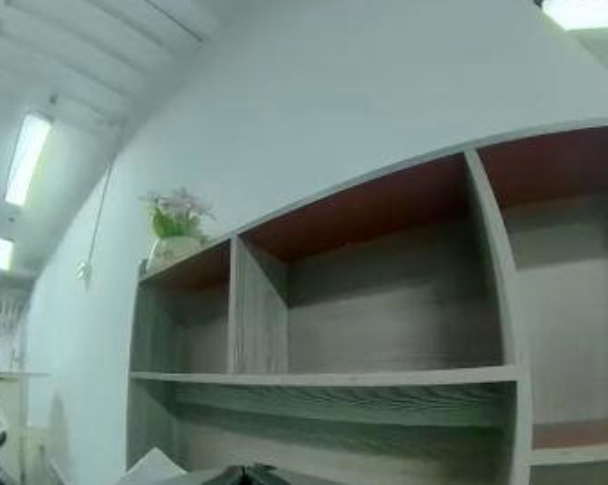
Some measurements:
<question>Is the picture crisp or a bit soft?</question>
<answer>A bit soft, with a greenish tint</answer>
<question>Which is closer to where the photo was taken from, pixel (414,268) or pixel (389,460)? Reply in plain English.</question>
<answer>Pixel (389,460), it seems.</answer>
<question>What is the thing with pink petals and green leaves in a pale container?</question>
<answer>A pot of flowers</answer>
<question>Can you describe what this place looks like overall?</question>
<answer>It is an indoor room with pale walls and a sloped-looking ceiling, seen at a tilted angle. A large wooden unit with mostly empty compartments fills much of the view, with a potted arrangement on top. Part of a cluttered area is visible at the far left edge.</answer>
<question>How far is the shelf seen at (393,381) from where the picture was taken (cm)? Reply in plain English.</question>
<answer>The shelf seen at (393,381) sits about 21.7 cm away.</answer>
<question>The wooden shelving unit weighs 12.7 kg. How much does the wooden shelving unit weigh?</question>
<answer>12.7 kg</answer>
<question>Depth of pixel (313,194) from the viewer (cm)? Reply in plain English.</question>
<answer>Roughly 35.3 cm from the viewpoint.</answer>
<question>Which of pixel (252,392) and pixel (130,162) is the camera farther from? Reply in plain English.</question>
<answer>Looks like pixel (130,162).</answer>
